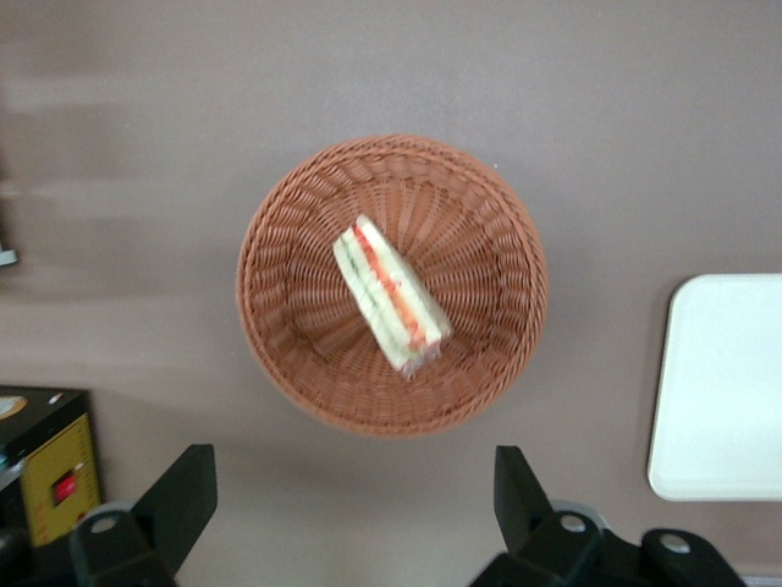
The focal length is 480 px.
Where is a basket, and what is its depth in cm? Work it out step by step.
Position in the image: (441, 207)
Endpoints: (237, 286), (546, 286)
Size in the image = 546 - 237 = 309 px
Actual size ~ 29.0 cm
Distance from the camera = focal length * actual size / size in the image = 480 * 29.0 / 309 = 45.0 cm
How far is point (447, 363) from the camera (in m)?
0.506
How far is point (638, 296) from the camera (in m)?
0.496
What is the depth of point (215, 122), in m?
0.464
